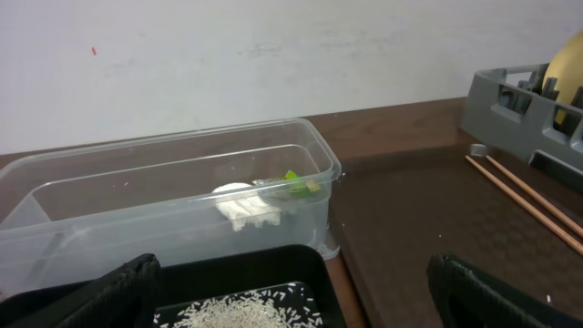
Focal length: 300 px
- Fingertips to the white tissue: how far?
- 16.8 cm
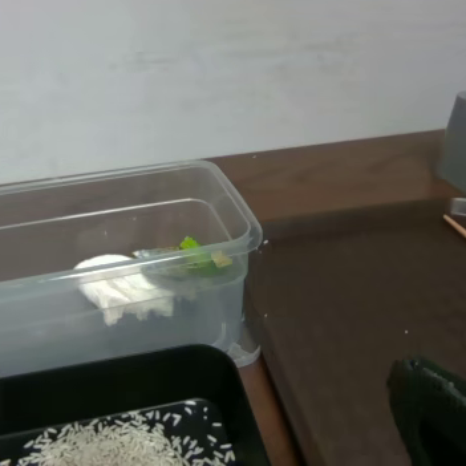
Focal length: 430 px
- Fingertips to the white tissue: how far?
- 16.8 cm
